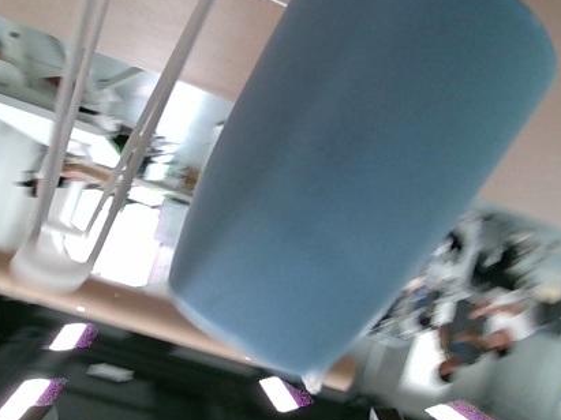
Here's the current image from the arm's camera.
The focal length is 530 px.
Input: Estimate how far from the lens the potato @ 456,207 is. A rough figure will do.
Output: Not in frame.
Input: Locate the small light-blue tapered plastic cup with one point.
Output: 356,156
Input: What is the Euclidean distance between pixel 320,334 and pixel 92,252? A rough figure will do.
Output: 7 cm.
